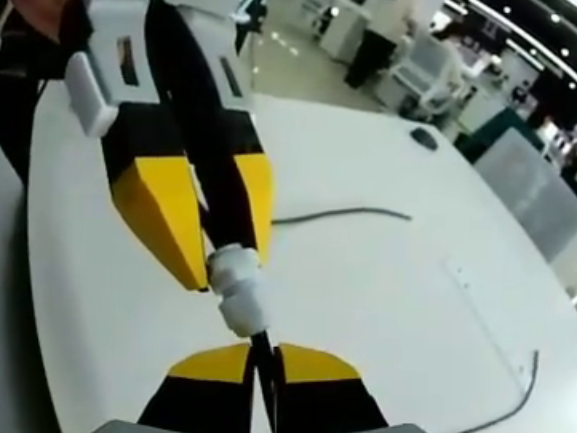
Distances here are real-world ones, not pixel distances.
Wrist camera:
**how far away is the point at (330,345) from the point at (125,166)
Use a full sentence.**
Between the point at (125,166) and the point at (330,345), the distance is 11.9in.

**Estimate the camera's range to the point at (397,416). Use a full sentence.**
From the viewpoint of this photo, the point at (397,416) is 12.3in away.

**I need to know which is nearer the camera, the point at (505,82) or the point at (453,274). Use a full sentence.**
Looking at the point at (505,82) and the point at (453,274), what sits nearer the lens is the point at (453,274).

